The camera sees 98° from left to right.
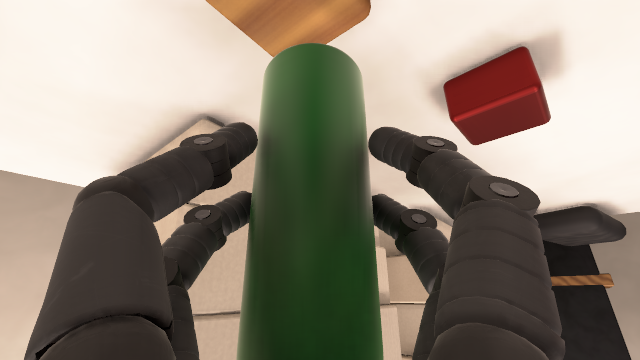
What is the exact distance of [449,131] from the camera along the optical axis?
0.457 m

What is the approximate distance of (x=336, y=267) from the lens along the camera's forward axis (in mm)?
101

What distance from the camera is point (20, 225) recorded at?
212.4cm

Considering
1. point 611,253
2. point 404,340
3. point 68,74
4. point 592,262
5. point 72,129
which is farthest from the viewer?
point 611,253

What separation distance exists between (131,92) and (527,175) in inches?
30.34

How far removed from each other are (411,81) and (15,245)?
301.4cm

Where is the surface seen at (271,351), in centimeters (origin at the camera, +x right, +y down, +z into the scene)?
(-1.6, 5.6, 9.2)

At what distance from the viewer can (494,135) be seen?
1.164 feet

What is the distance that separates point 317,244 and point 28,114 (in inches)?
21.33

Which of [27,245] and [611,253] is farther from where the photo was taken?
[611,253]

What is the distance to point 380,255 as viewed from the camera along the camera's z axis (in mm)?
658

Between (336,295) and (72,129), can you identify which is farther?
(72,129)

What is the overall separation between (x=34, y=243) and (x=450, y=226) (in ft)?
9.636

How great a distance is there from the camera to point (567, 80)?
0.348 metres

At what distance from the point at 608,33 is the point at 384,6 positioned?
0.238m

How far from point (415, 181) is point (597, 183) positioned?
852mm

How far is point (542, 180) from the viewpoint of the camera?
2.152 feet

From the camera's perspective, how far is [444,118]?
423 mm

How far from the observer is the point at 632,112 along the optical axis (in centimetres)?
41.0

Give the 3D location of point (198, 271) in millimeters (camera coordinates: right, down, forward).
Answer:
(-47, 36, 108)

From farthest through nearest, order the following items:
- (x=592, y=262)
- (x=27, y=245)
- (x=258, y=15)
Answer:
(x=27, y=245), (x=592, y=262), (x=258, y=15)

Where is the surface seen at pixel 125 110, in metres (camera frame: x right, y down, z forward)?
(-0.281, -0.101, 0.402)

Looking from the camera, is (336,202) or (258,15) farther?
(258,15)
